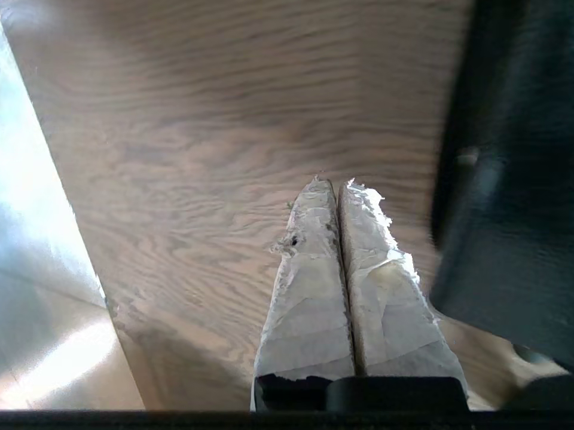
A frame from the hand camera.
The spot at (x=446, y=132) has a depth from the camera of 27.1 cm.
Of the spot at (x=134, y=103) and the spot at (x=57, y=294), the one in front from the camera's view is the spot at (x=134, y=103).
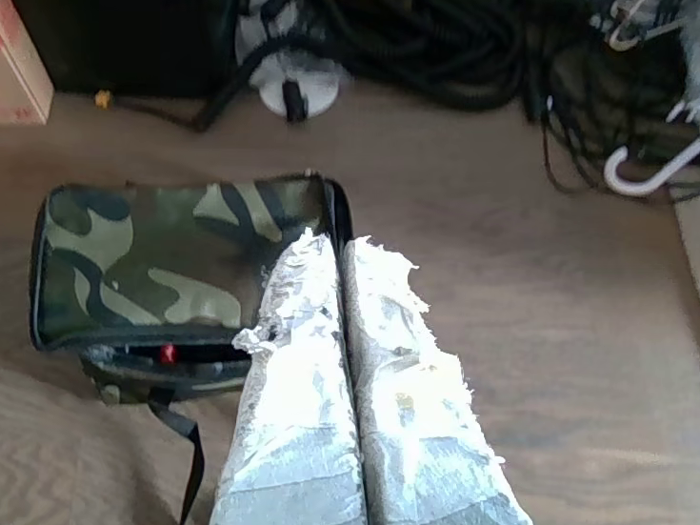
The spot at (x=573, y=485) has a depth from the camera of 71.0 cm.
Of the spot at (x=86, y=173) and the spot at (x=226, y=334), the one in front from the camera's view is the spot at (x=226, y=334).
